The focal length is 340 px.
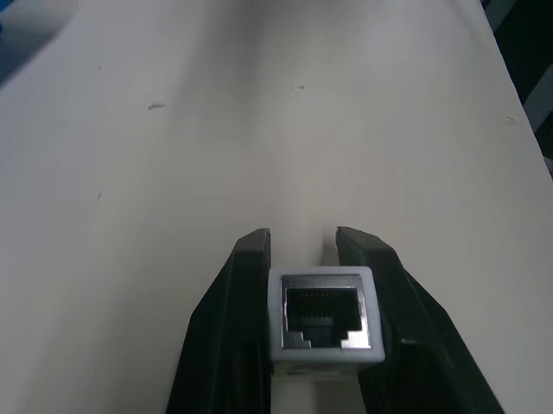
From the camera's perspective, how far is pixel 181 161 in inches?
4.78

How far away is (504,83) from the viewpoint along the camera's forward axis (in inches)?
6.34

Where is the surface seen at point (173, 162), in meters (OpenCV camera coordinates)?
(-0.037, -0.016, 0.121)

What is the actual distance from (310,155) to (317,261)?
1.67 inches

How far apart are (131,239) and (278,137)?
0.064 m

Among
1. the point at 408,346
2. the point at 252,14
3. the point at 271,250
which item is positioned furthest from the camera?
the point at 252,14

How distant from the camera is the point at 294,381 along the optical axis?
8.1 centimetres

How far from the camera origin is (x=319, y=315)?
0.067 m

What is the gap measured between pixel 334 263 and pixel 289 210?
23mm

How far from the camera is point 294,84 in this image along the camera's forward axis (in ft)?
0.489

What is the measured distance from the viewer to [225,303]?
0.216ft

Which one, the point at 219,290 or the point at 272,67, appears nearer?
the point at 219,290

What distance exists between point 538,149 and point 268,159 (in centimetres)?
11.2

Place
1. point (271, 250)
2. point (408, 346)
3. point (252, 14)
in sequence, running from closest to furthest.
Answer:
point (408, 346)
point (271, 250)
point (252, 14)

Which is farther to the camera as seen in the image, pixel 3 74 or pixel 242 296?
pixel 3 74

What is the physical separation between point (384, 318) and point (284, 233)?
0.160 ft

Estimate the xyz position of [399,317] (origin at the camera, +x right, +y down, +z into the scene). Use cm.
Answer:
(2.3, 2.0, 6.3)

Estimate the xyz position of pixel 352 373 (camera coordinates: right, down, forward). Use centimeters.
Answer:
(1.6, 3.5, 7.2)

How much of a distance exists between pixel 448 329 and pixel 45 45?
0.189 meters

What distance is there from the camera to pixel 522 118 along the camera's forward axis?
0.148 metres

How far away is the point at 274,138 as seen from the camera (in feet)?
0.428

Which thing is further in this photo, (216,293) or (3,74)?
(3,74)

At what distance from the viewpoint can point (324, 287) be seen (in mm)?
69
